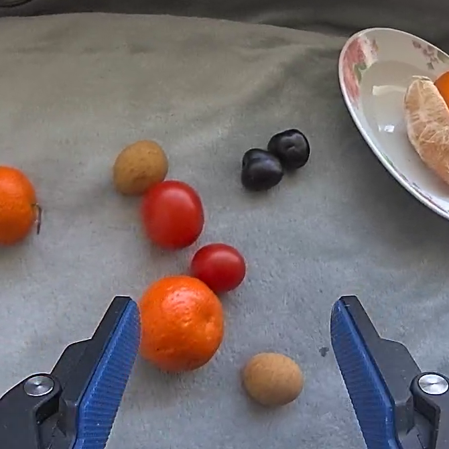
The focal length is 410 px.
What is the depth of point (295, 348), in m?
0.197
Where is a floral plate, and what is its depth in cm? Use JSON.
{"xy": [379, 62], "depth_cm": 30.1}
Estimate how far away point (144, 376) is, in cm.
17.2
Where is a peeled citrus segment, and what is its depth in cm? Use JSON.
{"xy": [443, 144], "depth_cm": 25.9}
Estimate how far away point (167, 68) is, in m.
0.258
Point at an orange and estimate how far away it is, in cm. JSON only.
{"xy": [178, 307], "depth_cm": 15.8}
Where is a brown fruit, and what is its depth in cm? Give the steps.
Location: (141, 165)
Opposite edges: (114, 184), (163, 150)
Size in pixels = √((163 − 114)² + (184 − 150)²) = 60 px
True size ≈ 3.0 cm
Depth = focal length × true size / size in pixels = 410 × 3.0 / 60 = 20.5 cm
